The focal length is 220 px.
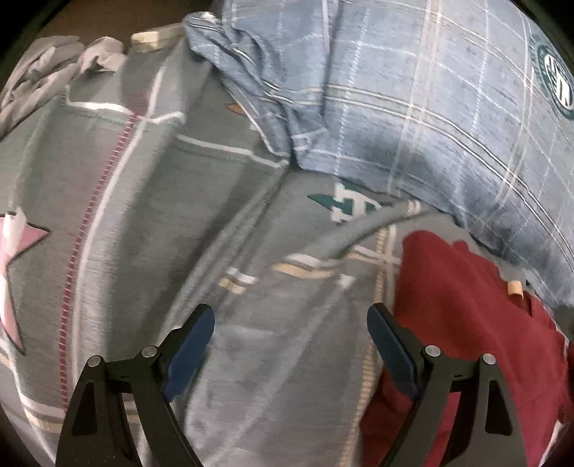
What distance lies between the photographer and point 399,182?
0.245 m

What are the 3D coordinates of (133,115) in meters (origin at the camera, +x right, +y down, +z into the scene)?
(-0.115, -0.095, 0.113)

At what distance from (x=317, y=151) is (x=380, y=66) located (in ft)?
0.447

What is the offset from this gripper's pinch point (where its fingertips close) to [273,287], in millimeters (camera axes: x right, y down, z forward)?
(-11, -7, 13)

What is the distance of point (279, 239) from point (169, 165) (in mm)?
109

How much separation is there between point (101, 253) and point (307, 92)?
23.6 cm

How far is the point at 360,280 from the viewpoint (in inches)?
6.26

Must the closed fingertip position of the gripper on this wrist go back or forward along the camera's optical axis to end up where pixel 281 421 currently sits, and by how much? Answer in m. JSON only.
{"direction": "back", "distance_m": 0.030}

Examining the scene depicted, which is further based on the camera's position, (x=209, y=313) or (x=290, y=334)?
(x=290, y=334)

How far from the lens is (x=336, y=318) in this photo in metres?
0.140

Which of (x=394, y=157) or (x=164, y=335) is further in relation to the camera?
(x=394, y=157)

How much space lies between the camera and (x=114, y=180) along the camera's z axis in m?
0.102

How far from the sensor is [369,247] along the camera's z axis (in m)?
0.178

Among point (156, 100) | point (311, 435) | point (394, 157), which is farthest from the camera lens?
point (394, 157)

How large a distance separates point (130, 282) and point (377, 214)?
20.4 cm

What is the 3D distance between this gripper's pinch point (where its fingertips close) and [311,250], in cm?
4.6

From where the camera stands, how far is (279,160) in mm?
237

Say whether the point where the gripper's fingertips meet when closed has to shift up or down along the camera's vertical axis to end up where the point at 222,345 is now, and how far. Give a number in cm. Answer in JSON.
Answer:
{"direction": "down", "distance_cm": 2.5}

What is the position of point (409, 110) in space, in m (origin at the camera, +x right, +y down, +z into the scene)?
(0.132, -0.149, 0.188)

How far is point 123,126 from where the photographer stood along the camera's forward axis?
0.108m

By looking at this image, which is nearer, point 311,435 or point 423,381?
point 423,381

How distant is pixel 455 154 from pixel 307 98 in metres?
0.180

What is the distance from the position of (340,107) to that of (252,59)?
0.379 ft

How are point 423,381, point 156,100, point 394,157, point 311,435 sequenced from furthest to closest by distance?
point 394,157, point 156,100, point 311,435, point 423,381

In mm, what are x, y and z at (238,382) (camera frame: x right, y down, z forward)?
(-30, 80, 110)

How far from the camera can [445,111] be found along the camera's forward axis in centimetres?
17.0

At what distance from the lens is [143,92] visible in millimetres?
120
